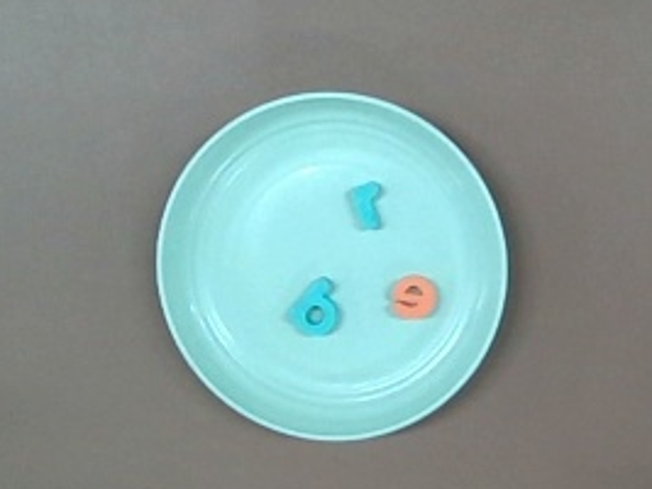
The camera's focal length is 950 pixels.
the blue plate physical width ... 19.8 centimetres
measured depth of the blue plate ... 54.8 centimetres
